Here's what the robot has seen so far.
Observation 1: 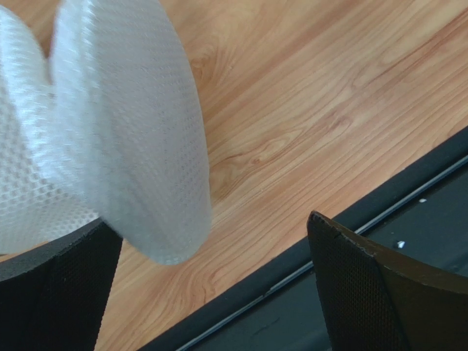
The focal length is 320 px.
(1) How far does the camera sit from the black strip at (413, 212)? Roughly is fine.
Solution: about 253 mm
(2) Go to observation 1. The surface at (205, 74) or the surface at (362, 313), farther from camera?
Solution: the surface at (205, 74)
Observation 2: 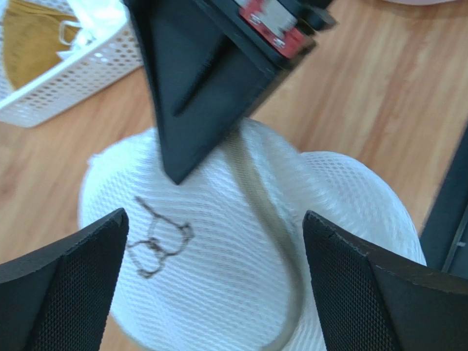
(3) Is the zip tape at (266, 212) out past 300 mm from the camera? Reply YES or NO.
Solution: NO
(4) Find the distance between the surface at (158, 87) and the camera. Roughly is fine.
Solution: about 136 mm
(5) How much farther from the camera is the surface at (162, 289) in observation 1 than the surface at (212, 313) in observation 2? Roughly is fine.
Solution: 111 mm
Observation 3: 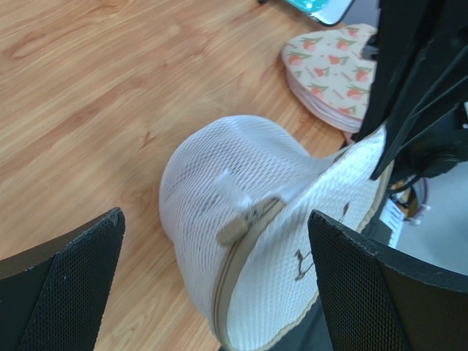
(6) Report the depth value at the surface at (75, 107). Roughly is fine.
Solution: about 326 mm
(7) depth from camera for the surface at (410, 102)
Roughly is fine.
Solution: about 170 mm
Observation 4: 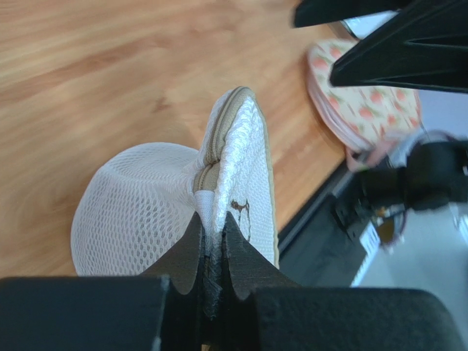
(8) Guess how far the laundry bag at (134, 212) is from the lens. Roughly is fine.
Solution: about 177 mm
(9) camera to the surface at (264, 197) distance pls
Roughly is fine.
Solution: about 208 mm
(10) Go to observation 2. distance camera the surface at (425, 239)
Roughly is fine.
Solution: about 267 mm
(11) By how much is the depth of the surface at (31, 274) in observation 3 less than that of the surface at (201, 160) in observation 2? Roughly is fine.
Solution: 73 mm
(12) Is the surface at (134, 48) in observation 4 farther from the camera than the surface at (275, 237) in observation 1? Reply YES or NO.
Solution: YES
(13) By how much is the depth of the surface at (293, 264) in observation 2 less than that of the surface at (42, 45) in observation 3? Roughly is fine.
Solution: 177 mm
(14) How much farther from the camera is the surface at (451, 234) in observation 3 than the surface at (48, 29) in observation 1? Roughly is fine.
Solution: 299 mm
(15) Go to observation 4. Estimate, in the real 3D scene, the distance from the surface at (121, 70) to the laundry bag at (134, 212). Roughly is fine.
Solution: about 189 mm
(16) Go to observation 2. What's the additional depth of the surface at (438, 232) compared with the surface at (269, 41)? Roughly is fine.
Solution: about 167 mm
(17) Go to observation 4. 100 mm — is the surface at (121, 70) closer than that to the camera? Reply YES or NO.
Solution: NO
